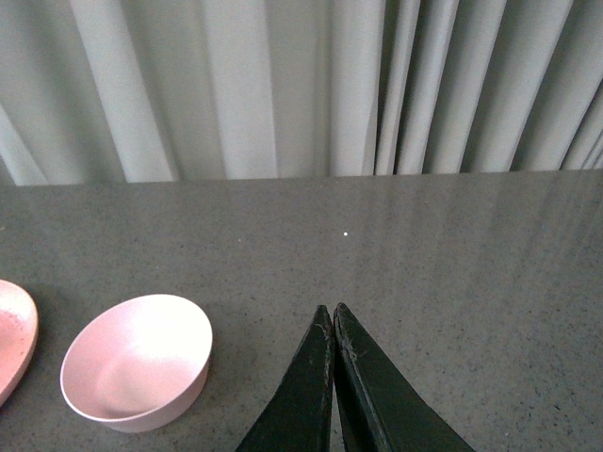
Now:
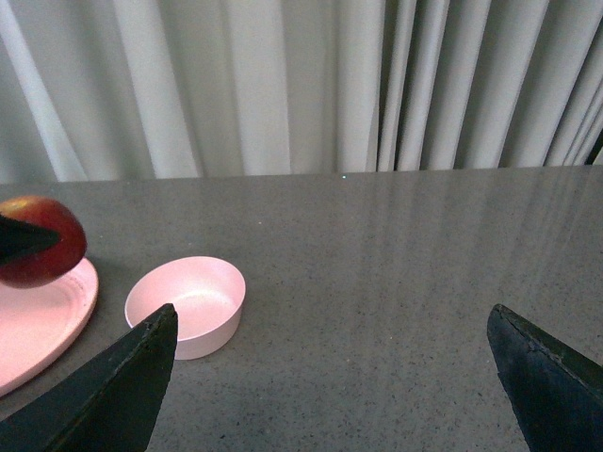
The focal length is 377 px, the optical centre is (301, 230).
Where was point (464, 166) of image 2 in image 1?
[472, 169]
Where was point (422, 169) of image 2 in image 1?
[425, 173]
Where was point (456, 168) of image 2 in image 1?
[463, 171]
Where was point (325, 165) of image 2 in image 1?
[316, 168]
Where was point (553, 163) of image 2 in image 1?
[571, 167]
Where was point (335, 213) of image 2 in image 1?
[326, 228]
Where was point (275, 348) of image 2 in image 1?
[248, 415]
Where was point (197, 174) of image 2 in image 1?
[172, 177]
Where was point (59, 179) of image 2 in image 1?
[16, 182]
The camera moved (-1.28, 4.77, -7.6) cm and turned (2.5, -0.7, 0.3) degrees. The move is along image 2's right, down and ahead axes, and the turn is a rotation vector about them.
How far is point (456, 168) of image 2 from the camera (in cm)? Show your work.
Match in image 1: (463, 171)
Lens distortion: small
Without the rotation = (463, 171) rotated by (-2.5, 0.7, -0.3) degrees = (467, 187)
Disparity in y = 187 - 168 = 19 px
Pixels from centre = 187 - 230 = -43 px
Depth = (focal length × move down - pixels from centre × move ahead) / disparity = (377 × 4.77 - (-43) × (-7.6)) / 19 = (1798.29 - 326.8) / 19 = 1471.49 / 19 = 77.4 cm
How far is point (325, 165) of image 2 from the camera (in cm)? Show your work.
Match in image 1: (316, 168)
Lens distortion: small
Without the rotation = (316, 168) rotated by (-2.5, 0.7, -0.3) degrees = (320, 185)
Disparity in y = 185 - 165 = 20 px
Pixels from centre = 185 - 230 = -45 px
Depth = (focal length × move down - pixels from centre × move ahead) / disparity = (377 × 4.77 - (-45) × (-7.6)) / 20 = (1798.29 - 342) / 20 = 1456.29 / 20 = 72.8 cm
